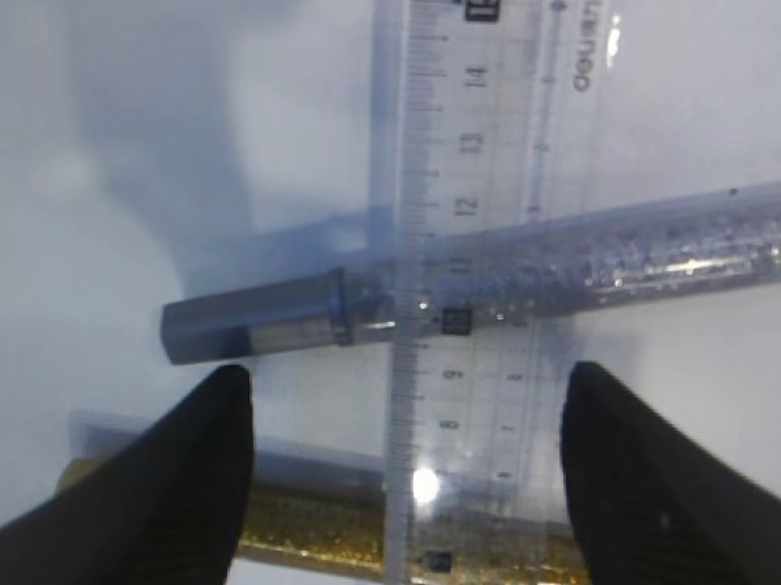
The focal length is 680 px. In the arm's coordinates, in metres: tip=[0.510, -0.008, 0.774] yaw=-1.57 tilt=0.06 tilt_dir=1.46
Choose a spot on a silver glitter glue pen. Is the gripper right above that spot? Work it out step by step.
Silver glitter glue pen: pixel (758, 234)
Going straight down, the gripper lands at: (410, 389)
Error right in the picture ≈ 0.055 m
Error up in the picture ≈ 0.033 m
Picture right, in the arm's axes = (cos(yaw), sin(yaw)) = (cos(-1.57), sin(-1.57)) = (0.001, -1.000)
Picture up, in the arm's axes = (-sin(yaw), cos(yaw)) = (1.000, 0.001)
Move = error right · picture right + error up · picture up = 0.055 · (0.001, -1.000) + 0.033 · (1.000, 0.001) = (0.033, -0.055) m
Target = tip + move = (0.510, -0.008) + (0.033, -0.055) = (0.543, -0.063) m
Distance to move = √(0.033² + (-0.055)²) = 0.064 m
Lined up (within 0.02 m)? 0.064 ≥ 0.02, so no
